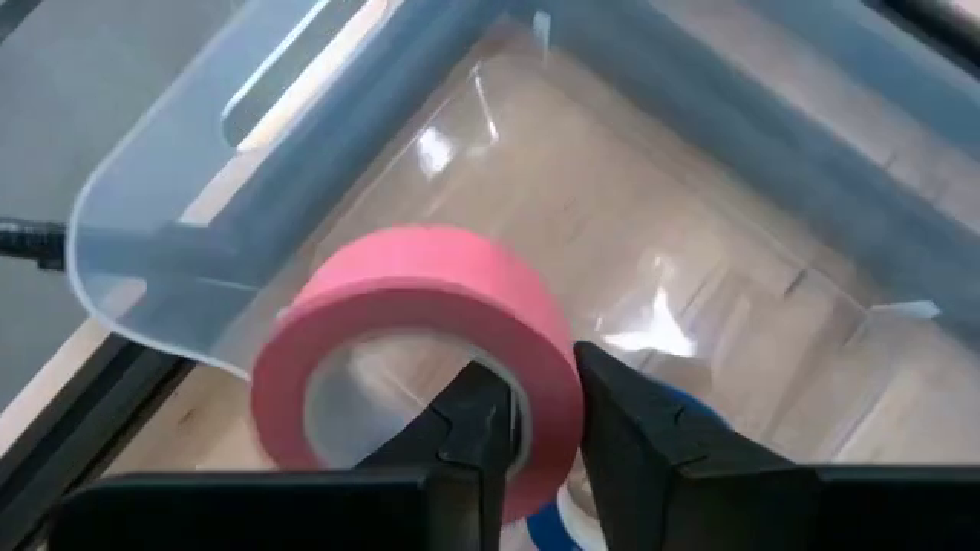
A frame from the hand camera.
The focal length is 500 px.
Operator: I'd like to know the vertical offset, gripper frame, from my fingers' line to the pink tape roll.
A. 2.7 cm up
B. 2.7 cm down
Robot: A.
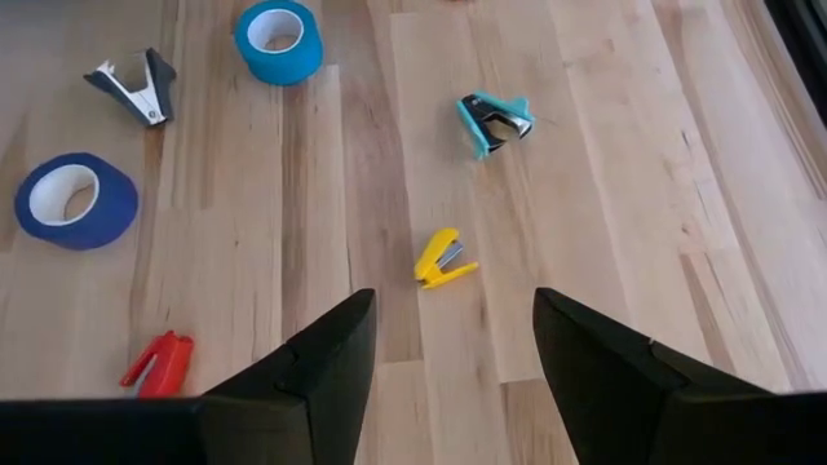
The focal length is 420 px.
Operator: I'd like to know the vertical offset, gripper frame, from my fingers' line to the teal staple remover.
A. 3.4 cm down
B. 3.4 cm up
Robot: B.
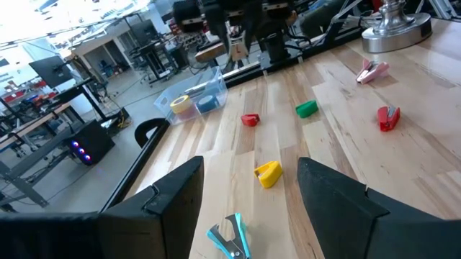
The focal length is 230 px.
Operator: I'd like to know the vertical offset, gripper frame, from my fingers' line to the small metal-clawed stapler remover @ (234, 247).
A. 15.0 cm up
B. 15.0 cm down
Robot: B.
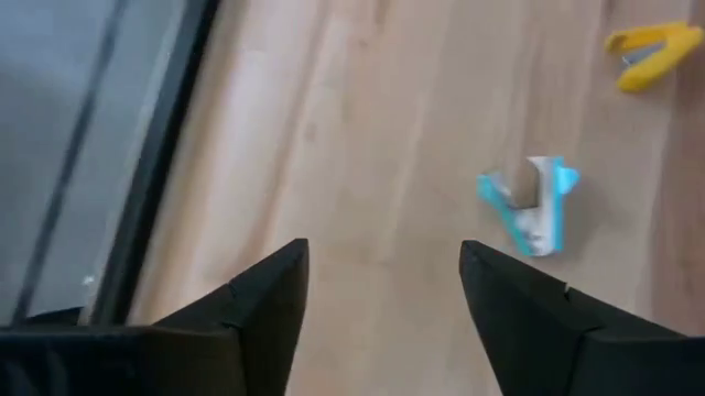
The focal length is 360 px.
Operator: I'd like to know the vertical offset, gripper frame, from my fingers' line to the yellow stapler.
A. 7.0 cm down
B. 7.0 cm up
Robot: B.
